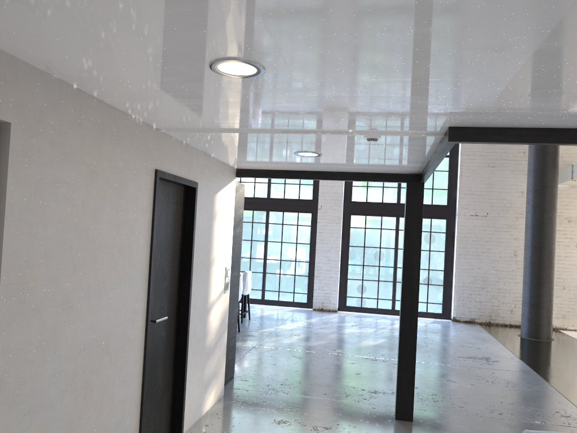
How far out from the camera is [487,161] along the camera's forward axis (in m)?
10.7

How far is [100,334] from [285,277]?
9.06 meters

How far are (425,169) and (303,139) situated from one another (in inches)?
53.2

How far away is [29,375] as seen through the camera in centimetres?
218

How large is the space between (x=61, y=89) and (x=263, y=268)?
9637mm

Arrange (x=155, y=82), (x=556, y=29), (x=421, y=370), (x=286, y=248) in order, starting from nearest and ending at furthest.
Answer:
(x=556, y=29) < (x=155, y=82) < (x=421, y=370) < (x=286, y=248)

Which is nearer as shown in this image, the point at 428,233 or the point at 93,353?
the point at 93,353

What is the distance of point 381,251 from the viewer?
11337 millimetres

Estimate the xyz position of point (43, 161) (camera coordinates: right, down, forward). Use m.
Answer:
(-1.08, -0.28, 2.20)

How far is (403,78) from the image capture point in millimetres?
2003

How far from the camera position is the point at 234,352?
5604mm

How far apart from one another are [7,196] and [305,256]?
980cm

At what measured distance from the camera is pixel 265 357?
6.68 meters

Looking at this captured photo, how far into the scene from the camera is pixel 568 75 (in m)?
1.87

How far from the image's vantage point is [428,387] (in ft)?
18.7

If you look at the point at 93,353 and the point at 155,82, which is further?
the point at 93,353

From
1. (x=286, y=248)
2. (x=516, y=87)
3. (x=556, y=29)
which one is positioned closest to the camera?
(x=556, y=29)

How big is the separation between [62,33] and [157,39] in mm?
327

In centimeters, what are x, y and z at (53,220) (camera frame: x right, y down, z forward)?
(-107, -2, 228)

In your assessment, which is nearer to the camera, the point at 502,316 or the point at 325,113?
the point at 325,113

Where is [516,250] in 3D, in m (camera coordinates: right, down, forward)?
(4.80, 0.54, 10.51)

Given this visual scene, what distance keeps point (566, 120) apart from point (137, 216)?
2434 mm

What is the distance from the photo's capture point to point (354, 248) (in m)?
11.4
